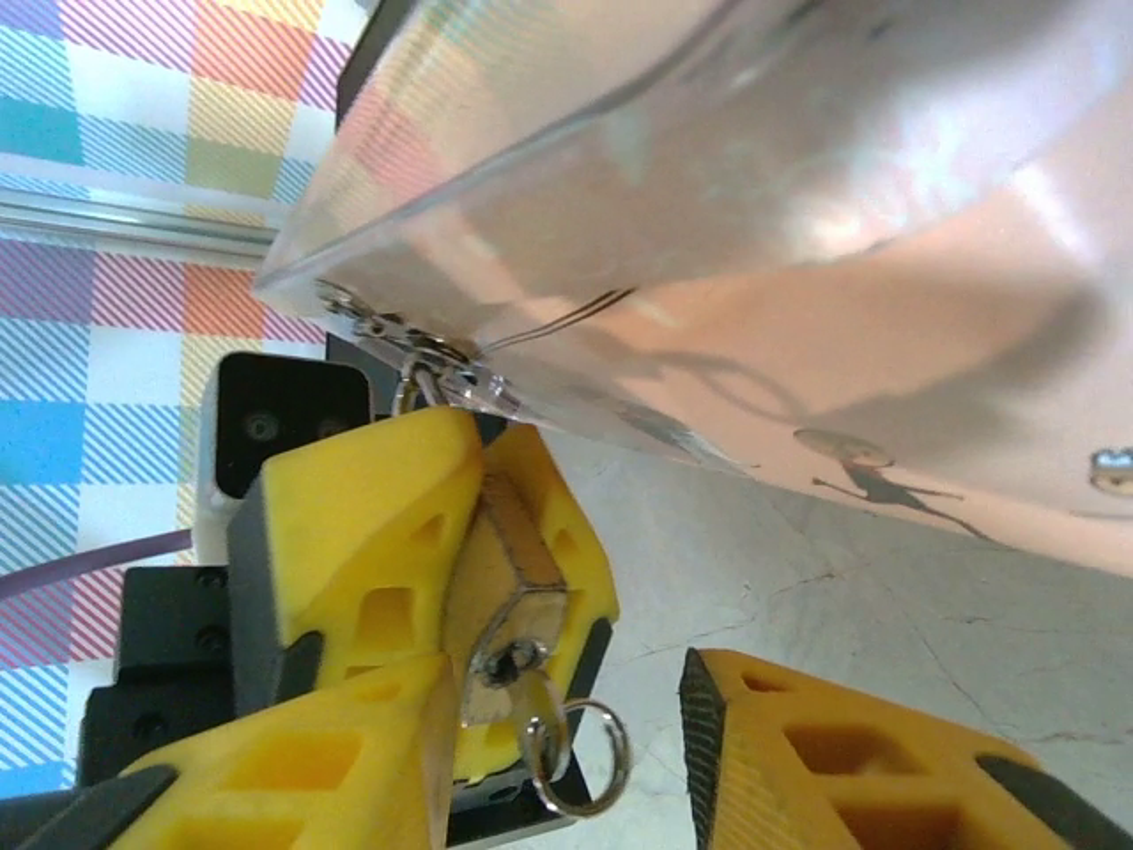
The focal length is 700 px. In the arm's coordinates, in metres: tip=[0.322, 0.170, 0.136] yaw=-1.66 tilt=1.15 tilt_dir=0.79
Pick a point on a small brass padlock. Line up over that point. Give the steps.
Small brass padlock: pixel (514, 571)
Where the gripper would land: (1050, 623)
Gap right in the image: about -0.003 m
Gap up in the image: about 0.016 m
Image right, in the arm's axes = (cos(yaw), sin(yaw)) = (cos(-1.66), sin(-1.66)) = (-0.089, -0.996)
Image up, in the arm's axes = (-sin(yaw), cos(yaw)) = (0.996, -0.089)
Move = gap right * image right + gap up * image up = -0.003 * (-0.089, -0.996) + 0.016 * (0.996, -0.089) = (0.016, 0.002) m
Goal = tip + move = (0.322, 0.170) + (0.016, 0.002) = (0.338, 0.172) m
Distance to move = sqrt(0.016^2 + 0.002^2) = 0.016 m
Lined up before the move (within 0.02 m)? 0.016 < 0.02, so yes
